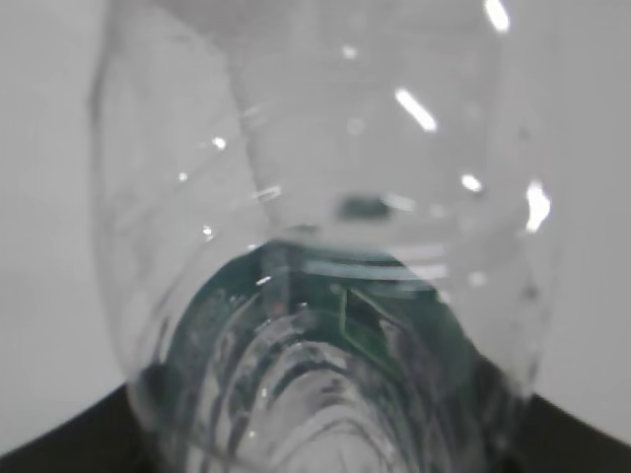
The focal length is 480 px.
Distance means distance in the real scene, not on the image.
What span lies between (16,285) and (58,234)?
48 millimetres

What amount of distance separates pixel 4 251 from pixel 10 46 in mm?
164

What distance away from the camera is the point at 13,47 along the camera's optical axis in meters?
0.389

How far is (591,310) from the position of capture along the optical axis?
31.7cm

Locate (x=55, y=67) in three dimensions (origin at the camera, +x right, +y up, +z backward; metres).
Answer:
(-0.206, 0.119, -0.384)

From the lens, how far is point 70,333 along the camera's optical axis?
354 mm

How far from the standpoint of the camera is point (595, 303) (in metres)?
0.317

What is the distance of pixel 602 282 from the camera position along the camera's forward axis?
0.317m

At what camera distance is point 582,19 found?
322mm

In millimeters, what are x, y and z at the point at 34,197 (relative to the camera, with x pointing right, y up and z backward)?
(-215, 16, -369)

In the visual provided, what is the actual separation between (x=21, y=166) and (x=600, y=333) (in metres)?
0.429

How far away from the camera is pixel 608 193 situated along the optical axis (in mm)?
315

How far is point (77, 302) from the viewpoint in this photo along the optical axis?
35.7cm

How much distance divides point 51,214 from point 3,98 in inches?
4.02
